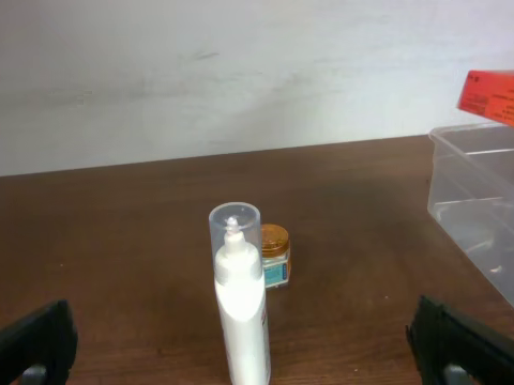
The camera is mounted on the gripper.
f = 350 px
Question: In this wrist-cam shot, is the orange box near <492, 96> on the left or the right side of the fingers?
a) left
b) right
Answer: b)

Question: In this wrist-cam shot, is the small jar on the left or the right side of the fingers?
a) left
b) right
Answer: b)

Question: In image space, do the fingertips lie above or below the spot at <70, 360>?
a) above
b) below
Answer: a)

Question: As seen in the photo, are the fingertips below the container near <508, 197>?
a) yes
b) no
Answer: a)

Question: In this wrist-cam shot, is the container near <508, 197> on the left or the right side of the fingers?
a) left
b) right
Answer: b)

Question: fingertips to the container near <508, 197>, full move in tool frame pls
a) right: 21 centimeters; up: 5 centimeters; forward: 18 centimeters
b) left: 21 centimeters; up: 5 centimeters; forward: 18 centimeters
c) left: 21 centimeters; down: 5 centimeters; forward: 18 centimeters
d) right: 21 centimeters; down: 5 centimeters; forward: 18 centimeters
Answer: d)

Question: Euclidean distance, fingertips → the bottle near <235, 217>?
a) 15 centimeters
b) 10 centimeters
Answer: b)

